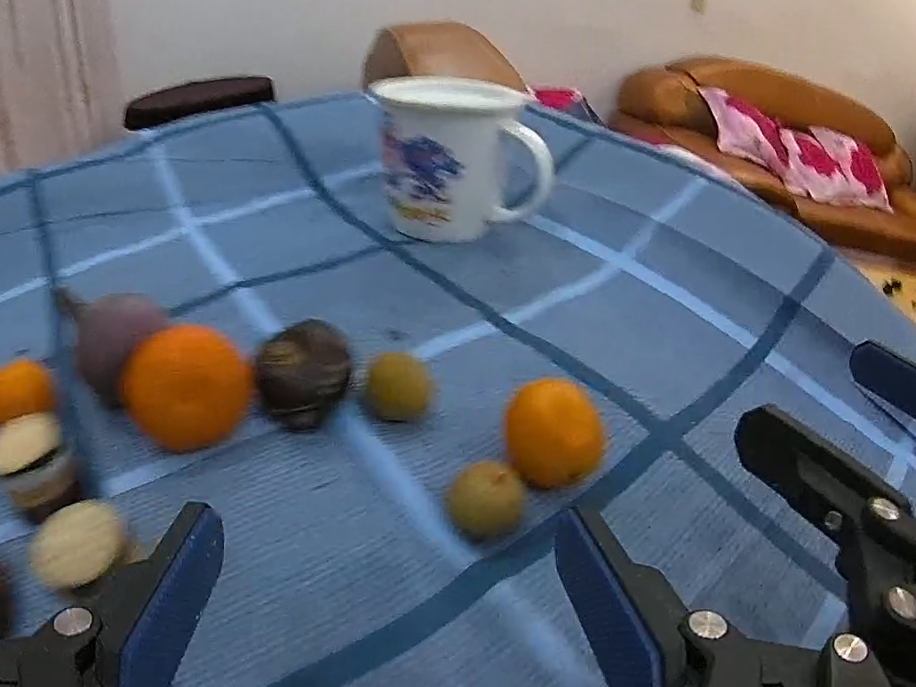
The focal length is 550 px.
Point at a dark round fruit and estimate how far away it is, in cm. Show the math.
Position in the image: (304, 371)
Opposite edges: (258, 400), (351, 353)
Span in the image = √((351 − 258)² + (400 − 353)²) = 104 px
Actual span ≈ 4.1 cm
Depth = focal length × actual span / span in the image = 550 × 4.1 / 104 = 21.7 cm
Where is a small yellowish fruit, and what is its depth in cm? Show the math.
Position in the image: (486, 499)
Opposite edges: (450, 519), (523, 482)
Span in the image = √((523 − 450)² + (519 − 482)²) = 82 px
Actual span ≈ 2.6 cm
Depth = focal length × actual span / span in the image = 550 × 2.6 / 82 = 17.4 cm
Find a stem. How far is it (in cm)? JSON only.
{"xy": [67, 303], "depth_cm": 20.5}
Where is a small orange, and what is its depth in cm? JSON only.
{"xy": [19, 390], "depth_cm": 19.5}
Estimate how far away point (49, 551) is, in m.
0.13
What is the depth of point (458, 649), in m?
0.14
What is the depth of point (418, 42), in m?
1.27
